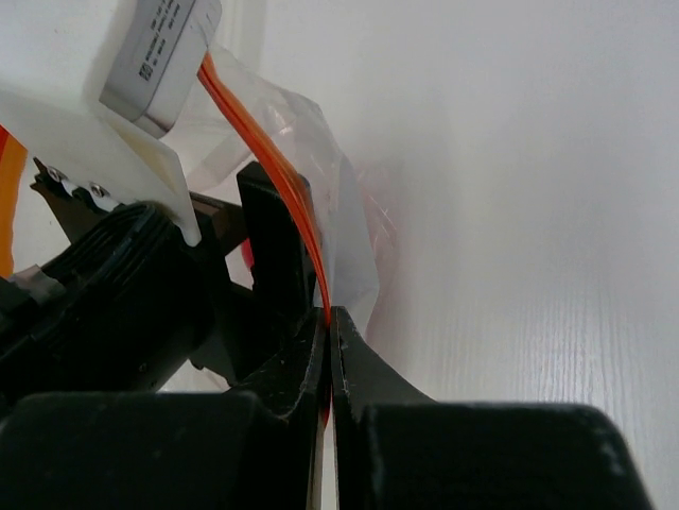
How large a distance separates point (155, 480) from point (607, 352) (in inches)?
11.50

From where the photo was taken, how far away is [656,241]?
0.848ft

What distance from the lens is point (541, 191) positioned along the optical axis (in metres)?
0.284

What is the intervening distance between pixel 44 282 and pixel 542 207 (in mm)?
280

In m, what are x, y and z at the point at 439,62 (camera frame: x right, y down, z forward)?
(0.078, -0.153, 0.322)

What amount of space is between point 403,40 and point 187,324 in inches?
11.64

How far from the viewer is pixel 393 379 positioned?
8.5 cm

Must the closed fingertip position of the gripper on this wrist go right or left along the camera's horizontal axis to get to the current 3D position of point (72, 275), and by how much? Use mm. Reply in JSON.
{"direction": "left", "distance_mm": 74}

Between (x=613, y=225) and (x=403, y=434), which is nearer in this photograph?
(x=403, y=434)

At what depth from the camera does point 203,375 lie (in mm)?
331

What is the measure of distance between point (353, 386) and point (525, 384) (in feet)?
0.743

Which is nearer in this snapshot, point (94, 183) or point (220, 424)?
point (220, 424)

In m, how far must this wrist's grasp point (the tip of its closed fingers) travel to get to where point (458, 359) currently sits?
0.164

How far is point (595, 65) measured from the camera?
0.288m

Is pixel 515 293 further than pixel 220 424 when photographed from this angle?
Yes

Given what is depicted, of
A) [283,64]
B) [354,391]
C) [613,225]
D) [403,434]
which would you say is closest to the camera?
[403,434]

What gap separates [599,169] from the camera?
0.275m

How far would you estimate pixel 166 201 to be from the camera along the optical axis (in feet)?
0.408

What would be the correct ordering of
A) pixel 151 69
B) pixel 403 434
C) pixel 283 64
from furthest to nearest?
1. pixel 283 64
2. pixel 151 69
3. pixel 403 434

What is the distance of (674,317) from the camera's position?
24.9 cm

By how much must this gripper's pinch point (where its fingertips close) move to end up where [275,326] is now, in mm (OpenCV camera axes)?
(-21, 6, 12)

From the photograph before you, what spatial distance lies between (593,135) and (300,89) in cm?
22.8

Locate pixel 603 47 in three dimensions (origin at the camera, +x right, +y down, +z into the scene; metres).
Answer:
(0.185, -0.148, 0.288)

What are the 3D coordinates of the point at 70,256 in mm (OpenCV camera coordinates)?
(-81, -1, 125)

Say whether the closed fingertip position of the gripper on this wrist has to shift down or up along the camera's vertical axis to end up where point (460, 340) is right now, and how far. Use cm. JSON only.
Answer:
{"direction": "down", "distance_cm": 3.5}

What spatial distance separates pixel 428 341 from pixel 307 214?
0.618 ft

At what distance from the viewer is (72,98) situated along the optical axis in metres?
0.088
